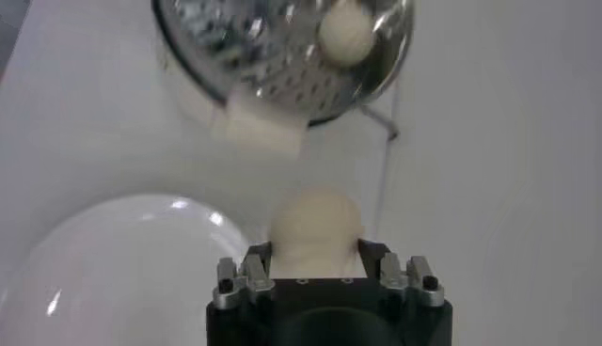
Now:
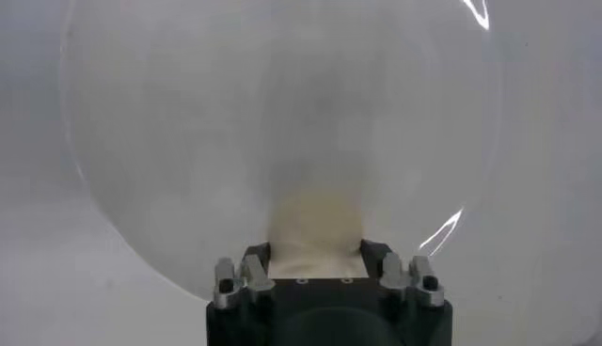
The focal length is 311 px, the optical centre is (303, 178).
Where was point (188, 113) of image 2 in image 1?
[78, 300]
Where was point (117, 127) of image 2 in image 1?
[29, 306]
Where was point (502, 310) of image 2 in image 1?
out of view
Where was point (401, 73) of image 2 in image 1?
[210, 288]
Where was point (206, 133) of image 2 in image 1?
[85, 311]
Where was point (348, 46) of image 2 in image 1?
[182, 271]
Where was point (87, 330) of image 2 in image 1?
out of view
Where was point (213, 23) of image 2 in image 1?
[108, 255]
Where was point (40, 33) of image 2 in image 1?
[6, 251]
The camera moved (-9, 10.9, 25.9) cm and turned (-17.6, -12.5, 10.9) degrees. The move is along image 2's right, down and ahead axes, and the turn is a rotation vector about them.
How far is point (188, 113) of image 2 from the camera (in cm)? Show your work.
Match in image 1: (78, 300)
Lens distortion: small
Without the rotation = (78, 300) rotated by (17.6, 12.5, -10.9) degrees = (194, 219)
Parallax in y = 219 - 113 = 106 px
Pixels from centre = 219 - 178 = 41 px
Depth = (focal length * move down - pixels from centre * move ahead) / parallax = (311 * 10.9 - 41 * 25.9) / 106 = (3389.9 - 1061.9) / 106 = 2328 / 106 = 22.0 cm
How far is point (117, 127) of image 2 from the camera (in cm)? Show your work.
Match in image 1: (29, 306)
Lens distortion: small
Without the rotation = (29, 306) rotated by (17.6, 12.5, -10.9) degrees = (161, 228)
Parallax in y = 228 - 127 = 101 px
Pixels from centre = 228 - 178 = 50 px
Depth = (focal length * move down - pixels from centre * move ahead) / parallax = (311 * 10.9 - 50 * 25.9) / 101 = (3389.9 - 1295) / 101 = 2094.9 / 101 = 20.7 cm
